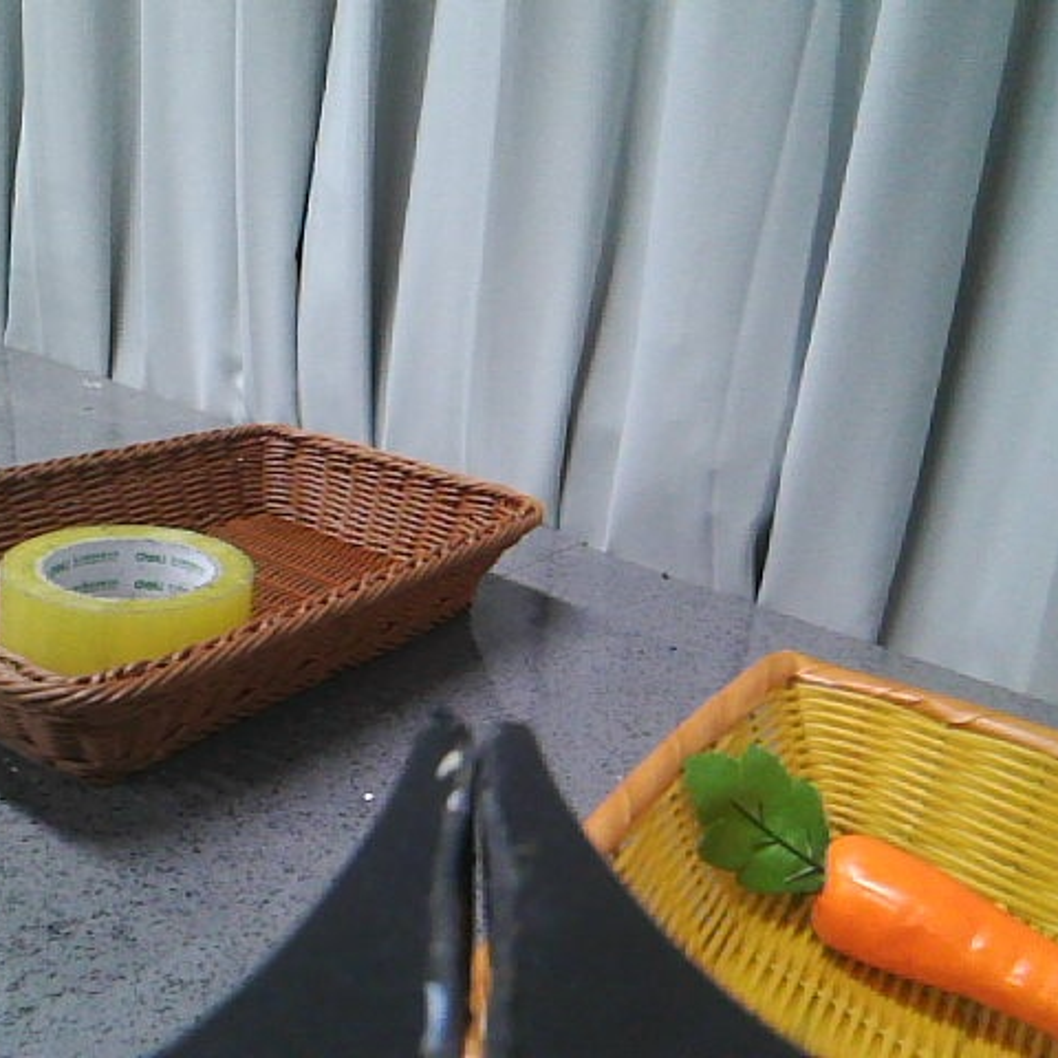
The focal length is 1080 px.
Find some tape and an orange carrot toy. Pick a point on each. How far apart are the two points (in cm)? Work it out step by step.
Tape: pixel (80, 616), depth: about 44.1 cm
Orange carrot toy: pixel (889, 909), depth: about 35.7 cm
Gap across the image: about 30.9 cm
Depth gap = 44.1 - 35.7 = 8.4 cm
Straight-line distance = sqrt(gap across the image^2 + depth gap^2) = sqrt(30.9^2 + 8.4^2) = 32.0 cm
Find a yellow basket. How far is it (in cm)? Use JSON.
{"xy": [1050, 816], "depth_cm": 41.4}
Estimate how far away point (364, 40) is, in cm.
79.5
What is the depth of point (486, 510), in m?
0.644
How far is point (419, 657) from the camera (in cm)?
57.5
